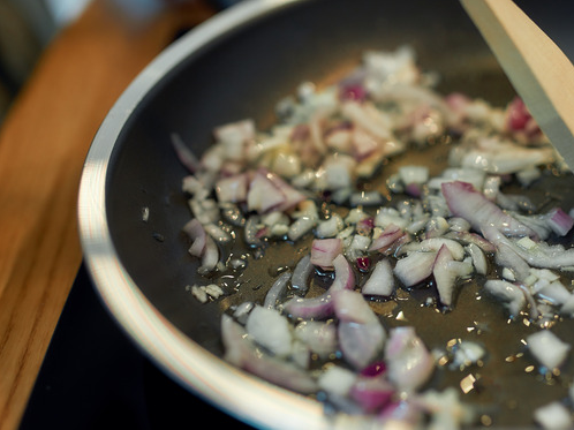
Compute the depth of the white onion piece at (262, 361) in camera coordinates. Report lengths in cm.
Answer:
26.0 cm.
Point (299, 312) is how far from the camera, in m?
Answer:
0.279 m.
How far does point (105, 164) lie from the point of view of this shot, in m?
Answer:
0.283 m.
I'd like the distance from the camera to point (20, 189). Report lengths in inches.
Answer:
13.6 in.
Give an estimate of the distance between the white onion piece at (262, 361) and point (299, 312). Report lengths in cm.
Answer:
2.4 cm.
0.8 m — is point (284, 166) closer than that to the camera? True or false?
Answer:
True.
